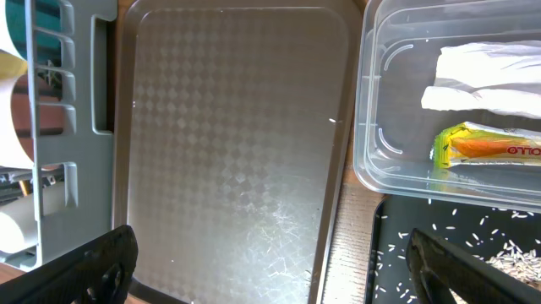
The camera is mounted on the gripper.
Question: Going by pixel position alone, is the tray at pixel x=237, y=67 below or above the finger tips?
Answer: above

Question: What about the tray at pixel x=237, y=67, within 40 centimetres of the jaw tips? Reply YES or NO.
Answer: YES

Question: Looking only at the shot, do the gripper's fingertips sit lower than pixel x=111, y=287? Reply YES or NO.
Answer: NO

